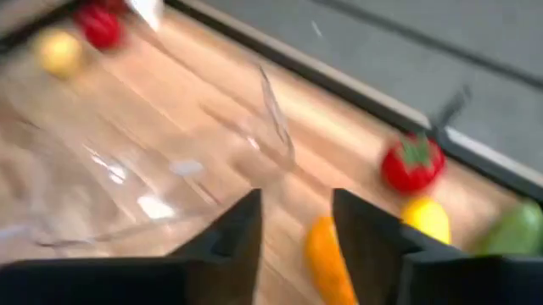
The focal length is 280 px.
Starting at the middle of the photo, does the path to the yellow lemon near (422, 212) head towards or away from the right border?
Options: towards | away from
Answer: towards
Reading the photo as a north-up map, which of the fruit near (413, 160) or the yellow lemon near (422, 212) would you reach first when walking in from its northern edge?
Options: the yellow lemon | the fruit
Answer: the fruit
